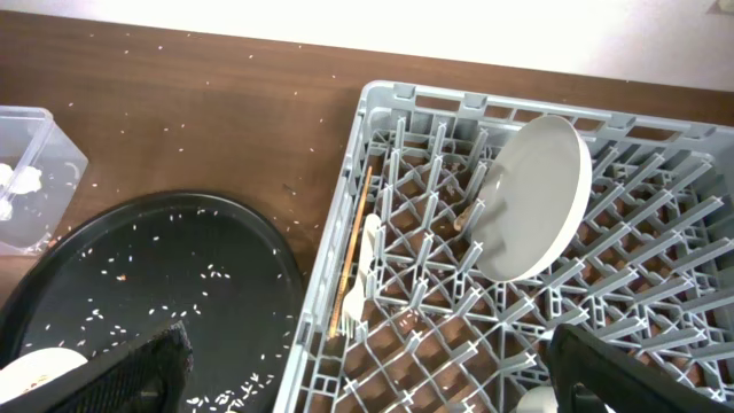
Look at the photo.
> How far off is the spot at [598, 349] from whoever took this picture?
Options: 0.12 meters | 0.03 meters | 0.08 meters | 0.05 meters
0.08 meters
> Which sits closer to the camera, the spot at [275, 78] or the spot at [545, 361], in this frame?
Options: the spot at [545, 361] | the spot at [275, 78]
the spot at [545, 361]
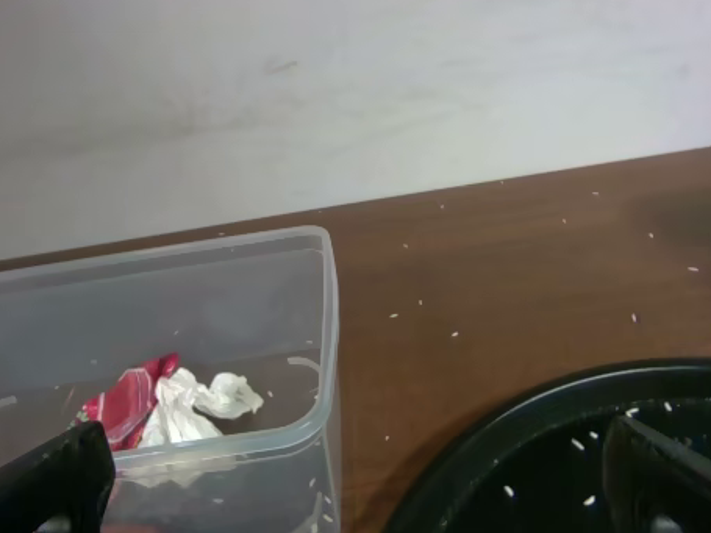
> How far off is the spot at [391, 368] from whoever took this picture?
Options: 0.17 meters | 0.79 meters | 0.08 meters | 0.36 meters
0.36 meters
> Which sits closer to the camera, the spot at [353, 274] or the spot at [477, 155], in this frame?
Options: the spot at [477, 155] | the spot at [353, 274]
the spot at [353, 274]
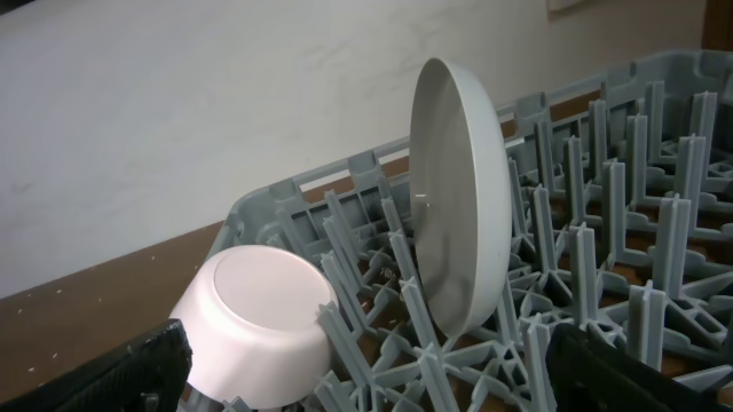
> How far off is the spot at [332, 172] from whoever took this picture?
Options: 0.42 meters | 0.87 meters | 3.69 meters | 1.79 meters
0.42 meters
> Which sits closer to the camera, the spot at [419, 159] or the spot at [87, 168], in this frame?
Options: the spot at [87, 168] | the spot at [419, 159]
the spot at [419, 159]
